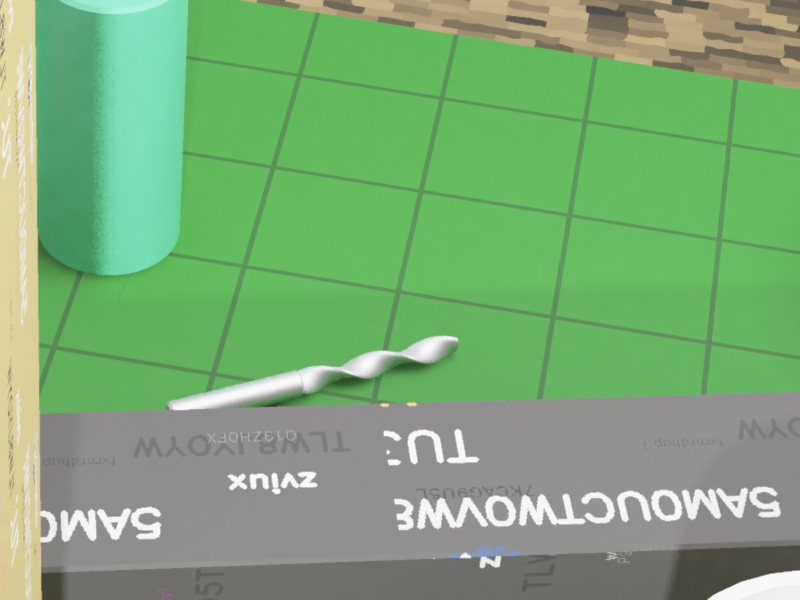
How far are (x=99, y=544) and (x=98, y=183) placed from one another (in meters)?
0.117

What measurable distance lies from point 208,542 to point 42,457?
0.040 m

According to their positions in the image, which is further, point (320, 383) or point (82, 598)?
point (320, 383)

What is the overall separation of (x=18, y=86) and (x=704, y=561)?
234 mm

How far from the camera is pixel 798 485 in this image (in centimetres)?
57.1

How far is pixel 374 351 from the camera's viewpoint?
2.081ft

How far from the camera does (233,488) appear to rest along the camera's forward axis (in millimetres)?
557

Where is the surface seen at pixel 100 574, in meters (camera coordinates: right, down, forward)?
(-0.059, 0.054, 0.541)

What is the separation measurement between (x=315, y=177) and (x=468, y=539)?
0.518 feet

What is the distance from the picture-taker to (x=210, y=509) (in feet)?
1.813

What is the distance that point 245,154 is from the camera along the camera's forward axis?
0.690 meters

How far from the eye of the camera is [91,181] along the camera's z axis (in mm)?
633

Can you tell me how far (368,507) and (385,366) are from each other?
8.3cm

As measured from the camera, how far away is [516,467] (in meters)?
0.568

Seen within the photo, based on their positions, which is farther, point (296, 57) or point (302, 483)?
point (296, 57)

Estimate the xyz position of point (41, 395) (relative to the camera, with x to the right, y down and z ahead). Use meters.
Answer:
(-0.081, 0.022, 0.623)

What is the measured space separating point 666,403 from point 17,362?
21.6cm

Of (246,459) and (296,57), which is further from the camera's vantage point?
(296,57)

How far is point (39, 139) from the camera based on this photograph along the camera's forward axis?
25.11 inches

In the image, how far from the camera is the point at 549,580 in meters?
0.558

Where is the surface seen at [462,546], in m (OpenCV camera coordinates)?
(0.012, 0.049, 0.551)

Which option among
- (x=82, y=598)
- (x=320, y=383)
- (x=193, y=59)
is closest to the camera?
(x=82, y=598)

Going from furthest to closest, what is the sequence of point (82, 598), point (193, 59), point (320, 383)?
point (193, 59) → point (320, 383) → point (82, 598)
